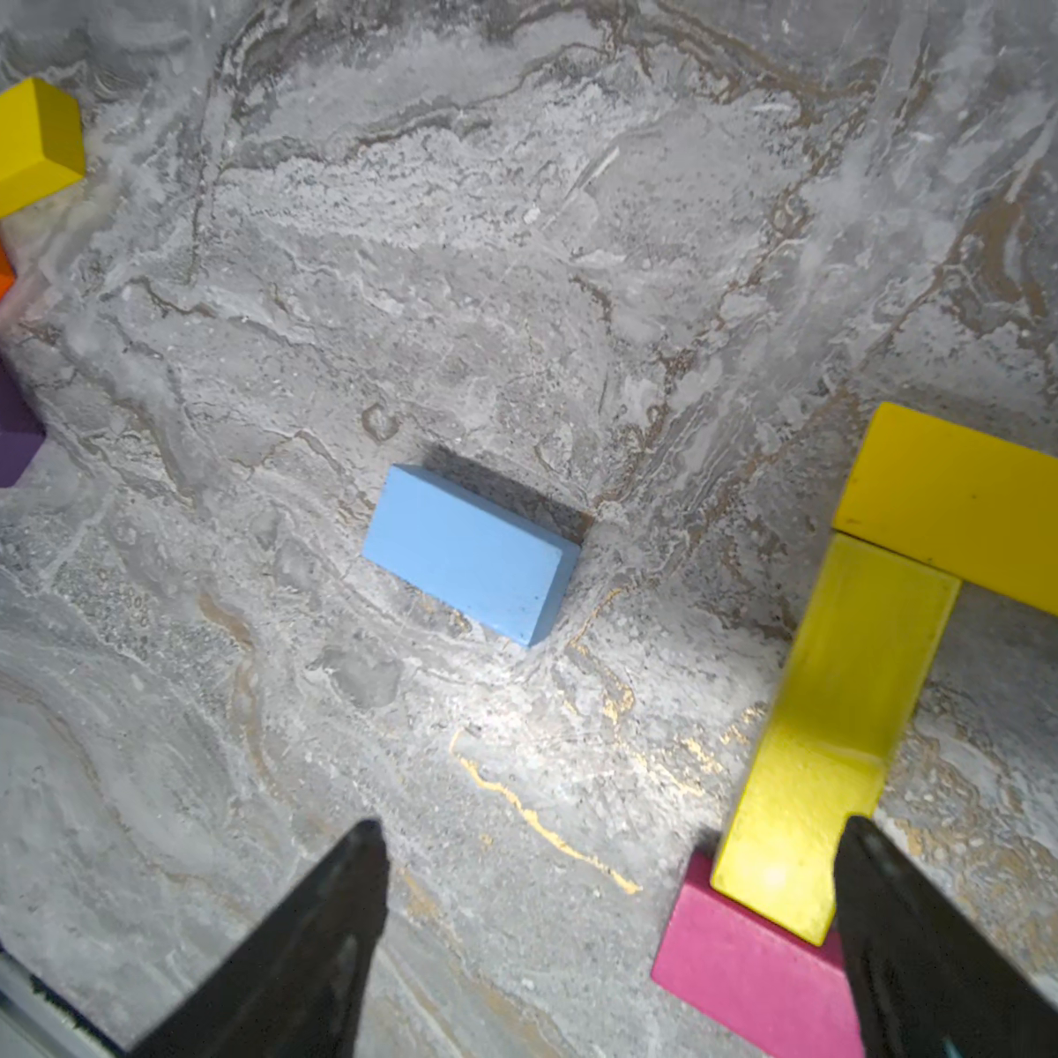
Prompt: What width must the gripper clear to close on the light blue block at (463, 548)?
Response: ~1.2 inches

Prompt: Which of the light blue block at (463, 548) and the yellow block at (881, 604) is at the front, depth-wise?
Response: the yellow block

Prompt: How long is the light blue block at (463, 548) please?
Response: ~2.4 inches

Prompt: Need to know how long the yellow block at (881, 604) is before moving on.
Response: ~3.5 inches

